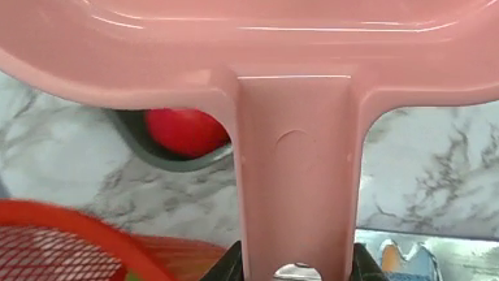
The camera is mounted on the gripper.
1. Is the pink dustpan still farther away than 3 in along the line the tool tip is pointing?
No
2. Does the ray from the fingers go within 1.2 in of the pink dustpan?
No
